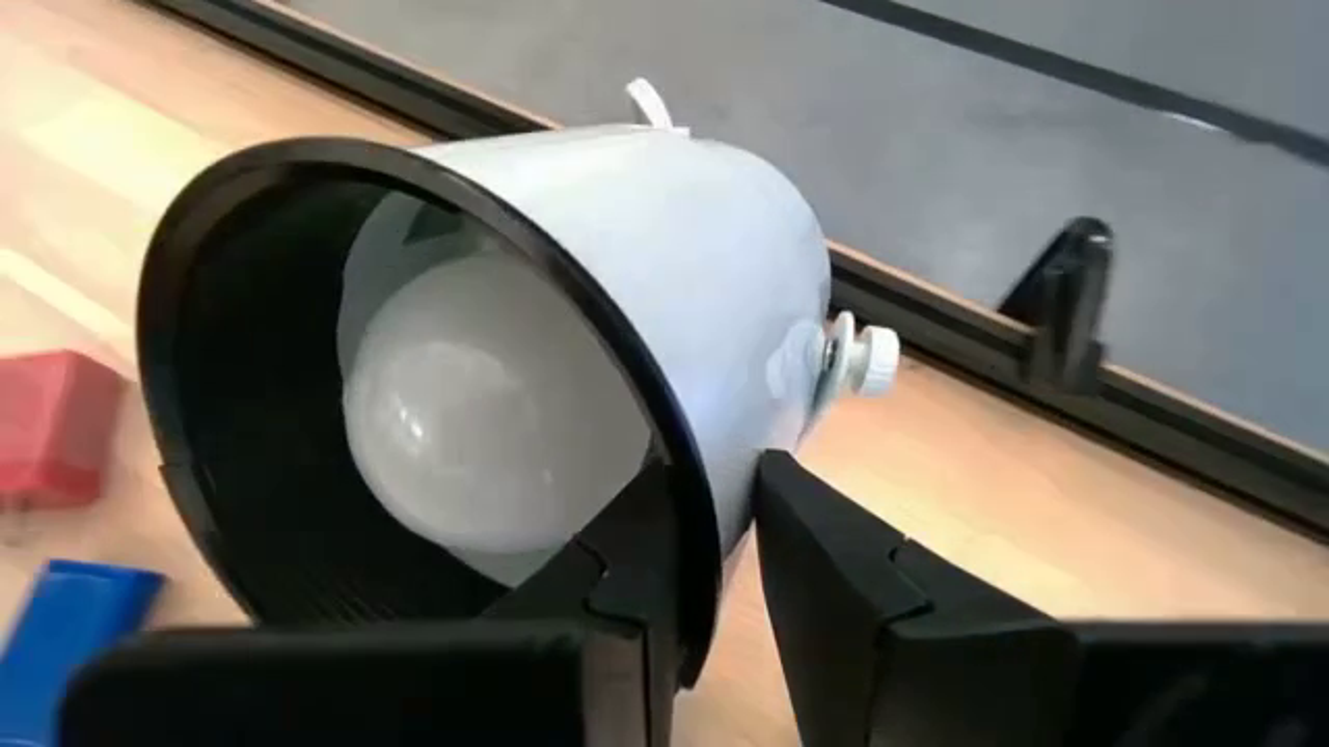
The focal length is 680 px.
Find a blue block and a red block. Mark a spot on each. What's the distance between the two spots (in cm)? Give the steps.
Blue block: pixel (90, 600), depth ≈ 23.1 cm
Red block: pixel (57, 386), depth ≈ 25.2 cm
Offset across the image ≈ 7.9 cm
Depth offset = 25.2 - 23.1 = 2.1 cm
Distance = √(offset across the image² + depth offset²) = √(7.9² + 2.1²) = 8.2 cm
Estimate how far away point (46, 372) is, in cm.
25.4
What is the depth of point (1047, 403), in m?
0.259
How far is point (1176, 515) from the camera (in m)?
0.246
